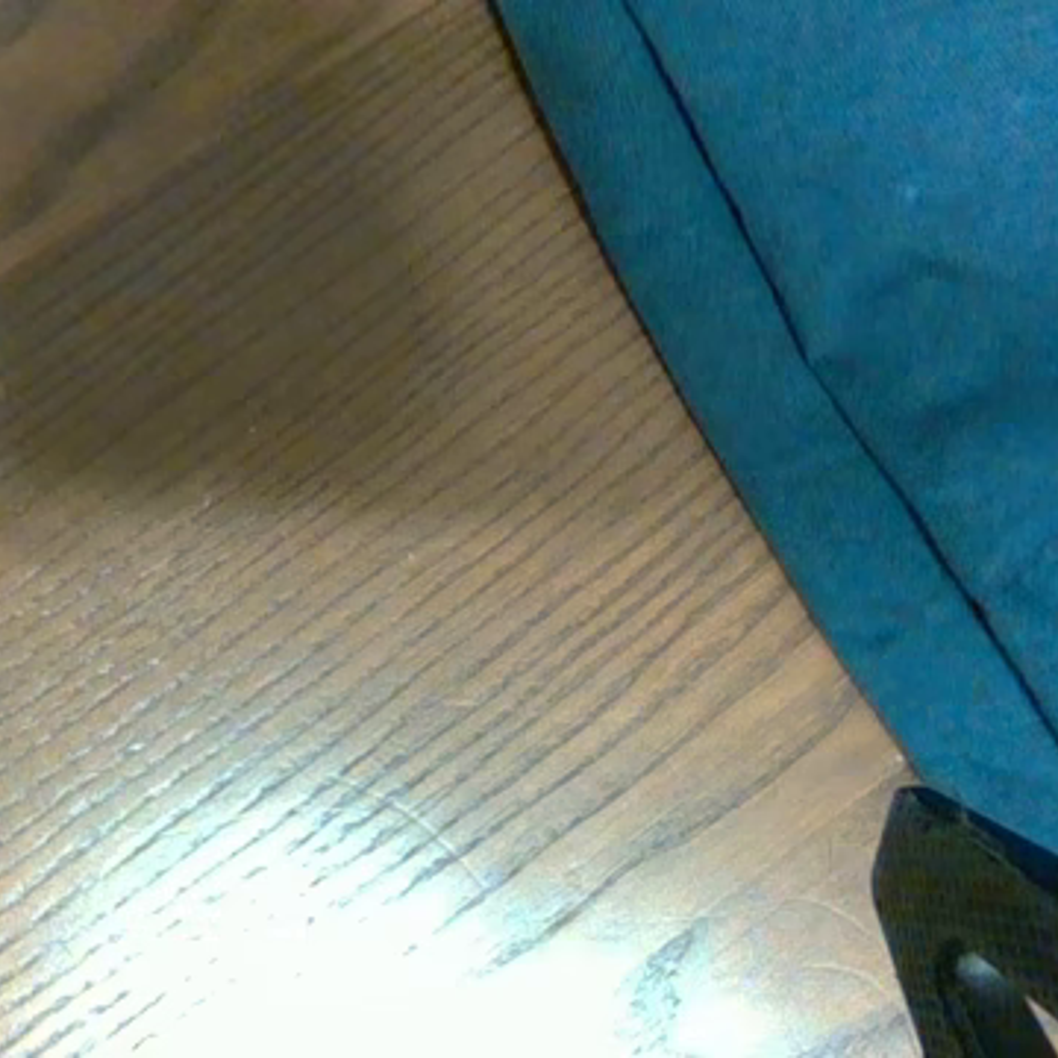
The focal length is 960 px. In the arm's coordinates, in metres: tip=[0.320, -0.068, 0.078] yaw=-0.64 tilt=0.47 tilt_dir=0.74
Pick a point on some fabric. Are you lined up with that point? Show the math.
Fabric: at (974, 216)
Going straight down, the gripper lands at: (355, 723)
Error right in the picture ≈ 0.117 m
Error up in the picture ≈ 0.098 m
Picture right, in the arm's axes = (cos(yaw), sin(yaw)) = (cos(-0.64), sin(-0.64)) = (0.802, -0.597)
Picture up, in the arm's axes = (-sin(yaw), cos(yaw)) = (0.597, 0.802)
Move = error right × picture right + error up × picture up = 0.117 × (0.802, -0.597) + 0.098 × (0.597, 0.802) = (0.152, 0.009) m
New position = tip + move = (0.320, -0.068) + (0.152, 0.009) = (0.472, -0.059) m
Length of the move = √(0.152² + 0.009²) = 0.152 m
Lined up (within 0.02 m)? 0.152 ≥ 0.02, so no
